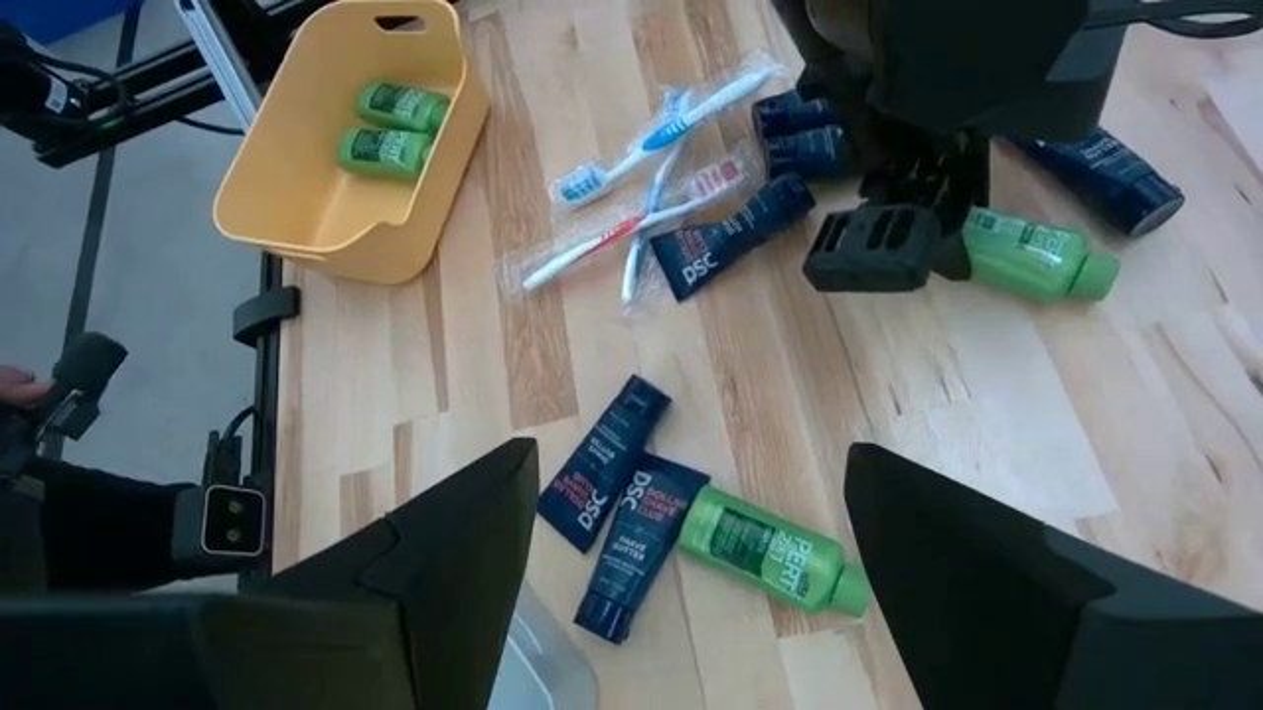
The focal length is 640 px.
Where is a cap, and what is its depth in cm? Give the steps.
Position in the image: (1098, 273)
Edges: (1084, 299), (1108, 254)
Apparent size = sqrt((1108 - 1084)^2 + (299 - 254)^2) = 51 px
True size: about 2.5 cm
Distance from the camera = focal length * true size / apparent size = 640 * 2.5 / 51 = 31.4 cm
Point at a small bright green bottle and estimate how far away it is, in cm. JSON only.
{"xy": [397, 107], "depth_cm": 49.6}
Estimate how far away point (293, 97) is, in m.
0.477
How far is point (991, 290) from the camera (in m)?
0.356
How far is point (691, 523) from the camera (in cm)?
33.7
